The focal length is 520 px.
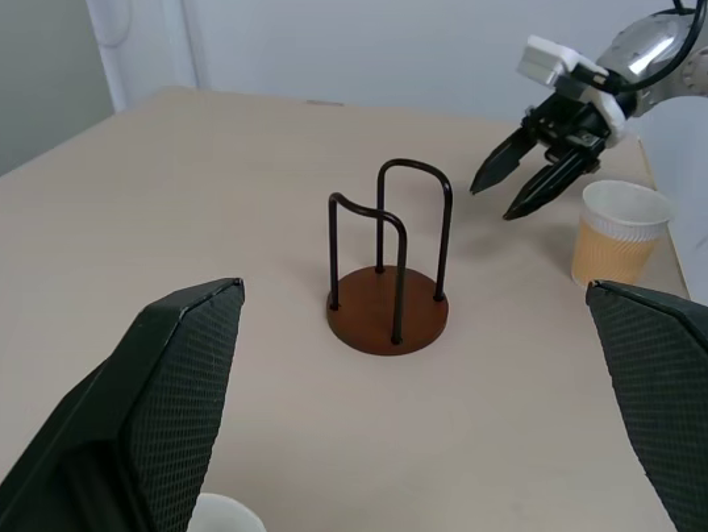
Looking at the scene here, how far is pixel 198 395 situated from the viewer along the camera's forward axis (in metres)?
0.08

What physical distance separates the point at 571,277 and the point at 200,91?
696 millimetres

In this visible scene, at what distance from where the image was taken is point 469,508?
30.5 centimetres

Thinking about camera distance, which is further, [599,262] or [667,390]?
[599,262]

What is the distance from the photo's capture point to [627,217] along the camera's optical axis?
44.8cm

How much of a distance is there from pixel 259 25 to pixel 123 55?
30.9cm

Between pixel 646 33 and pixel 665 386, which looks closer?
pixel 665 386

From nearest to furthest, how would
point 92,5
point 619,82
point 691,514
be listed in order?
point 691,514, point 619,82, point 92,5

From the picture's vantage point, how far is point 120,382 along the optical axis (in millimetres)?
64

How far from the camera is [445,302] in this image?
1.414 ft

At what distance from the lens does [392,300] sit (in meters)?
0.43

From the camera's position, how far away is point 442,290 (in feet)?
1.42

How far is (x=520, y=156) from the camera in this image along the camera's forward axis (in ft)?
1.45

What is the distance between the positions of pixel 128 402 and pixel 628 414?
8.0cm

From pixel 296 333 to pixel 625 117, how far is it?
30.7 centimetres

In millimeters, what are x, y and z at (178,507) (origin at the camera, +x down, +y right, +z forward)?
(34, -25, 73)

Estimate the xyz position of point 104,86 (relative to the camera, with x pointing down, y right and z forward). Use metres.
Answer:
(-0.370, -0.512, 1.056)

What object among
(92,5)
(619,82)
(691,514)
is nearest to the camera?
(691,514)

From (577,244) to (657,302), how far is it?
1.322 ft

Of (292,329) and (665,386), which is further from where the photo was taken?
(292,329)

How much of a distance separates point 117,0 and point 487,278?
921 mm

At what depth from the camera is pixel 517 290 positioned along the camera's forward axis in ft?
1.47

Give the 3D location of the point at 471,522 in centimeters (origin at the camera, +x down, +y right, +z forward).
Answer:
(14.8, 6.8, 29.9)
